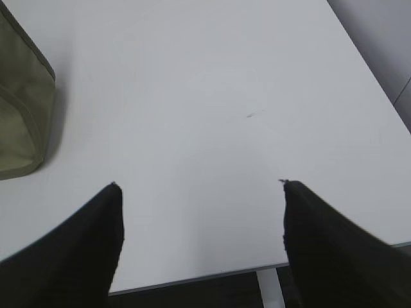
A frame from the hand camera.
how far do I still have to push forward to be even with the bag at (19, 109)
I need it in m.
Answer: 0.23 m
What's the sideways correction so the jaws line up with the bag at (19, 109) in m?
Answer: Left: 0.19 m
